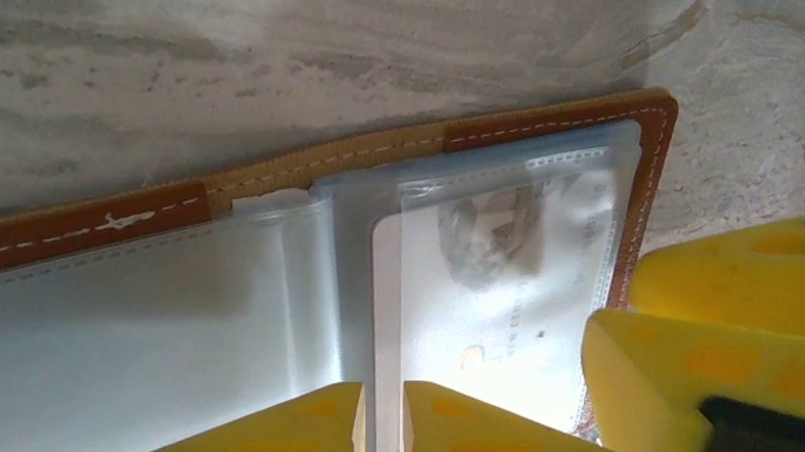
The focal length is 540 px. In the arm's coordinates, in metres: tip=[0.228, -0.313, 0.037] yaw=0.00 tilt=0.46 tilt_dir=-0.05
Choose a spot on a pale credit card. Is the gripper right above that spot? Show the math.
Pale credit card: pixel (507, 291)
Where the gripper would land: (355, 366)
Offset right in the image ≈ 0.034 m
Offset up in the image ≈ 0.007 m
Image right, in the arm's axes = (cos(yaw), sin(yaw)) = (cos(0.00), sin(0.00)) = (1.000, 0.000)
Image up, in the arm's axes = (-sin(yaw), cos(yaw)) = (0.000, 1.000)
Move = offset right × image right + offset up × image up = 0.034 × (1.000, 0.000) + 0.007 × (0.000, 1.000) = (0.034, 0.007) m
New position = tip + move = (0.228, -0.313) + (0.034, 0.007) = (0.262, -0.306) m
Distance to move = √(0.034² + 0.007²) = 0.035 m
Lined up (within 0.02 m)? 0.035 ≥ 0.02, so no
